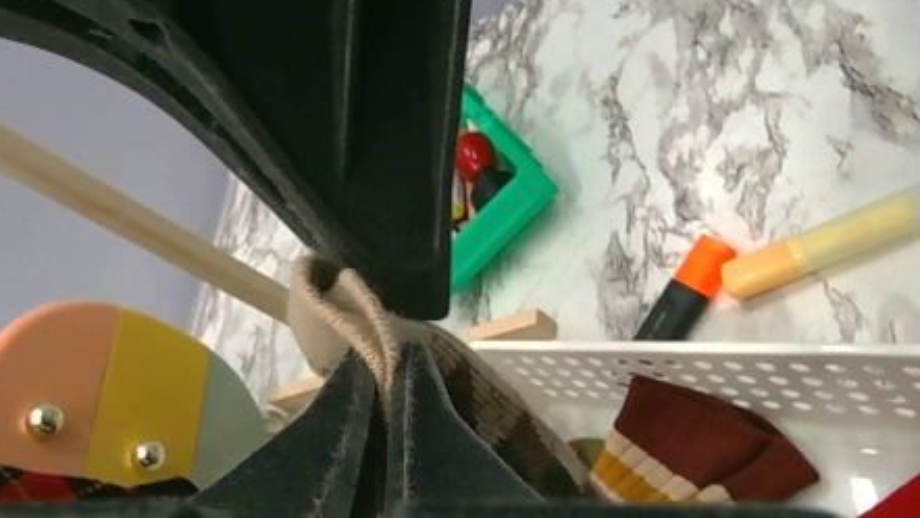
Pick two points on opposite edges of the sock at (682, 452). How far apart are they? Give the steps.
Actual size: about 10.0 cm
Edge pixels: (609, 433), (806, 486)
Size in the image = sqrt((806 - 609)^2 + (486 - 433)^2) = 204 px
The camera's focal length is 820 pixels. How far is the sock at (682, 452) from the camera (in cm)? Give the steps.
Depth = focal length * actual size / size in the image = 820 * 10.0 / 204 = 40.2 cm
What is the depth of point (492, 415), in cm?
16.9
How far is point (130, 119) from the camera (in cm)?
92.0
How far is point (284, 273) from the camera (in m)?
0.81
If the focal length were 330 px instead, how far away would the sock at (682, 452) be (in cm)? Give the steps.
Depth = focal length * actual size / size in the image = 330 * 10.0 / 204 = 16.2 cm
